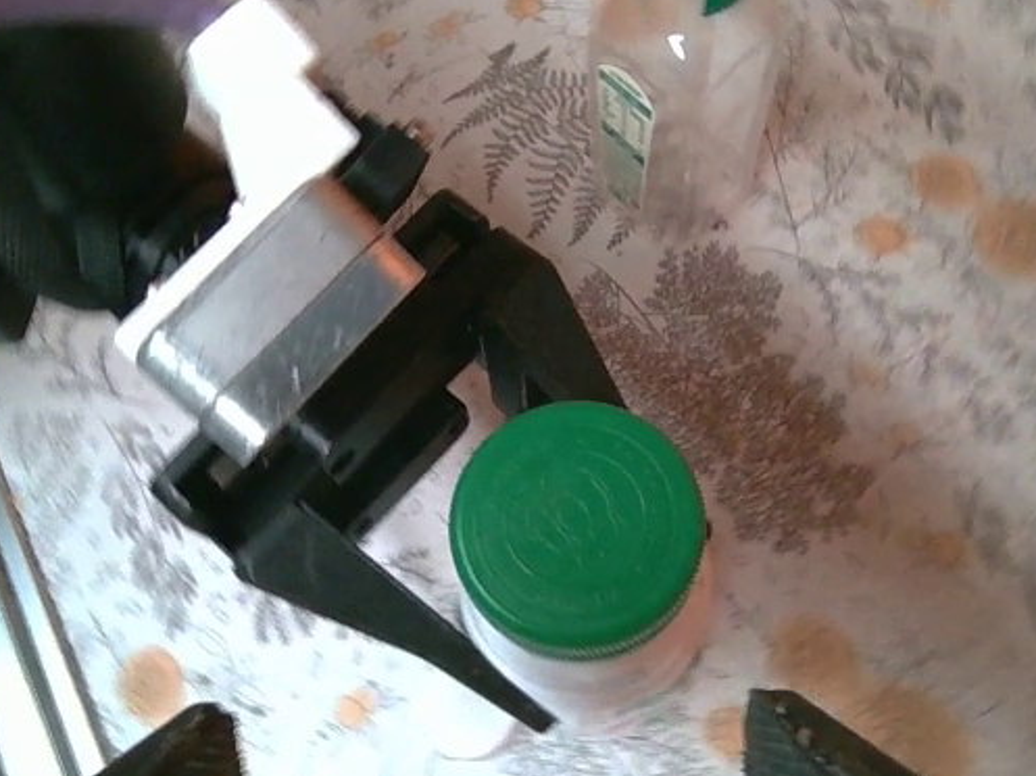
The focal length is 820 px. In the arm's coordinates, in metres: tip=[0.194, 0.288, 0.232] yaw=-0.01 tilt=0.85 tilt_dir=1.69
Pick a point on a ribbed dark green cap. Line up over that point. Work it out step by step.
Ribbed dark green cap: pixel (578, 524)
Where the gripper would land: (578, 764)
Error right in the image ≈ 0.011 m
Error up in the image ≈ 0.032 m
Image right, in the arm's axes = (cos(yaw), sin(yaw)) = (cos(-0.01), sin(-0.01)) = (1.000, -0.010)
Image up, in the arm's axes = (-sin(yaw), cos(yaw)) = (0.010, 1.000)
Move = error right * image right + error up * image up = 0.011 * (1.000, -0.010) + 0.032 * (0.010, 1.000) = (0.011, 0.032) m
New position = tip + move = (0.194, 0.288) + (0.011, 0.032) = (0.205, 0.320) m
Length of the move = sqrt(0.011^2 + 0.032^2) = 0.034 m
Already lined up (within 0.02 m)? 0.034 >= 0.02, so no
